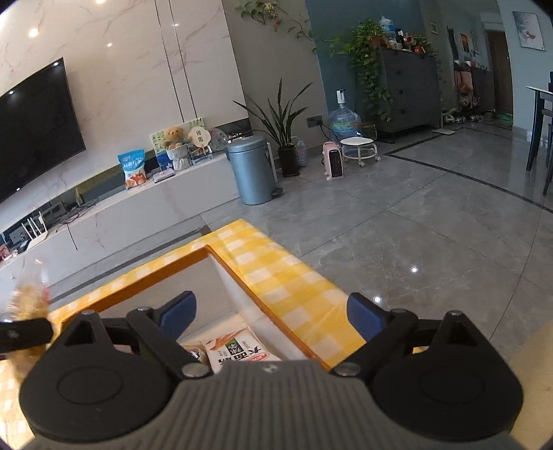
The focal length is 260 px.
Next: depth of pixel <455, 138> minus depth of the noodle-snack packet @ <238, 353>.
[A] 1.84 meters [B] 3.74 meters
[A] 1.84 meters
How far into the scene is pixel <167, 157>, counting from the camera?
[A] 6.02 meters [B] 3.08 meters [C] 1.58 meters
[C] 1.58 meters
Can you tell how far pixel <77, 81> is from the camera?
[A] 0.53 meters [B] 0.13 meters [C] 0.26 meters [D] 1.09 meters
[D] 1.09 meters
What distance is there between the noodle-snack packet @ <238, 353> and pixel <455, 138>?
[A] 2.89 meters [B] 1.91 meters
[A] 2.89 meters
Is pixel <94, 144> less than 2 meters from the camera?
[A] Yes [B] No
[A] Yes
